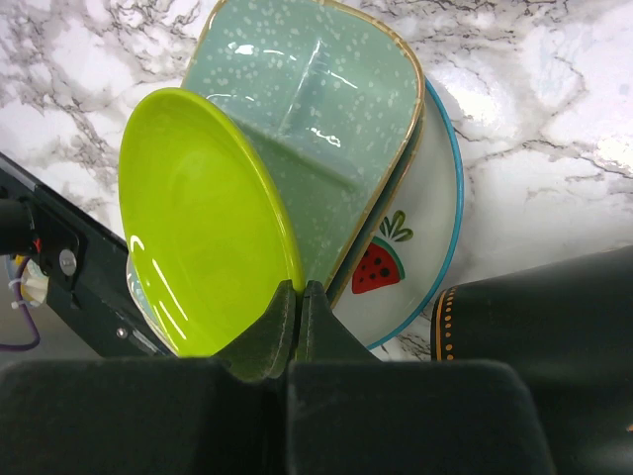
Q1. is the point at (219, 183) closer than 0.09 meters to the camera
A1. nope

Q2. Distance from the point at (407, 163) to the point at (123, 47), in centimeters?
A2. approx. 29.9 centimeters

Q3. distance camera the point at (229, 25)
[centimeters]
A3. approx. 20.9 centimeters

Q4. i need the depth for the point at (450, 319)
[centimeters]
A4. approx. 15.3 centimeters

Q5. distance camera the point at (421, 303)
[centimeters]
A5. approx. 20.6 centimeters

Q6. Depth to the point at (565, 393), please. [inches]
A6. approx. 4.7 inches

